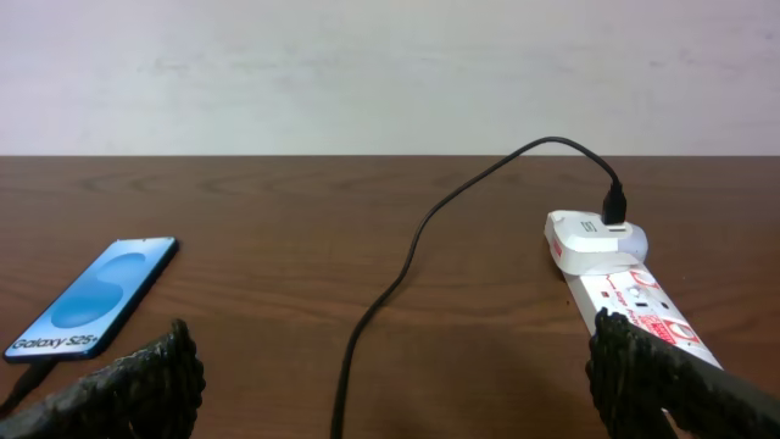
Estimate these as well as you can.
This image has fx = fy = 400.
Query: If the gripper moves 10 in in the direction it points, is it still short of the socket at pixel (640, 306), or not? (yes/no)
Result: No
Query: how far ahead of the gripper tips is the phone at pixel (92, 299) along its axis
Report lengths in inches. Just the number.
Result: 8.5
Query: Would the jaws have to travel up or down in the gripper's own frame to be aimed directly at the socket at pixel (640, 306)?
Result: down
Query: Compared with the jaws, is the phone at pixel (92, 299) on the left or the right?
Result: left
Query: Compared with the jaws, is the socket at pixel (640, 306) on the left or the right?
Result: right
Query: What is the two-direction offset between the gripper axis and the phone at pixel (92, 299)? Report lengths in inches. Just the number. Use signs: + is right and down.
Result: -10.4, 5.6
